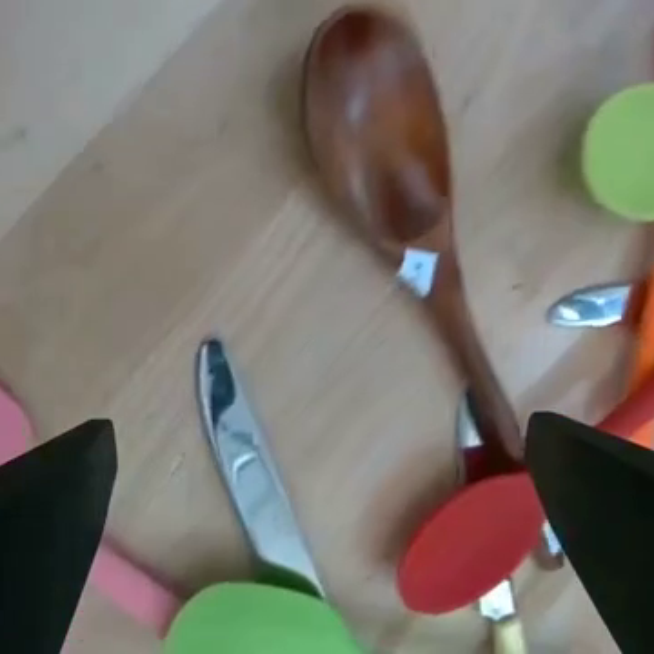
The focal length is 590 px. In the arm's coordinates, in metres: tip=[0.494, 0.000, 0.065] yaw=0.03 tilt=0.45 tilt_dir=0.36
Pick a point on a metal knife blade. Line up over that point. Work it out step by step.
Metal knife blade: at (235, 435)
Where the gripper would land: (205, 358)
Error right in the picture ≈ 0.009 m
Error up in the picture ≈ -0.024 m
Picture right, in the arm's axes = (cos(yaw), sin(yaw)) = (cos(0.03), sin(0.03)) = (1.000, 0.030)
Picture up, in the arm's axes = (-sin(yaw), cos(yaw)) = (-0.030, 1.000)
Move = error right × picture right + error up × picture up = 0.009 × (1.000, 0.030) + (-0.024) × (-0.030, 1.000) = (0.010, -0.024) m
New position = tip + move = (0.494, 0.000) + (0.010, -0.024) = (0.504, -0.024) m
Length of the move = √(0.010² + (-0.024)²) = 0.026 m
Lined up before the move (within 0.02 m)? 0.026 ≥ 0.02, so no
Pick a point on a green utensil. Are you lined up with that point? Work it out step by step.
Green utensil: at (244, 618)
Where the gripper would land: (205, 358)
Error right in the picture ≈ 0.007 m
Error up in the picture ≈ -0.079 m
Picture right, in the arm's axes = (cos(yaw), sin(yaw)) = (cos(0.03), sin(0.03)) = (1.000, 0.030)
Picture up, in the arm's axes = (-sin(yaw), cos(yaw)) = (-0.030, 1.000)
Move = error right × picture right + error up × picture up = 0.007 × (1.000, 0.030) + (-0.079) × (-0.030, 1.000) = (0.009, -0.079) m
New position = tip + move = (0.494, 0.000) + (0.009, -0.079) = (0.503, -0.079) m
Length of the move = √(0.009² + (-0.079)²) = 0.080 m
Lined up (within 0.02 m)? 0.080 ≥ 0.02, so no
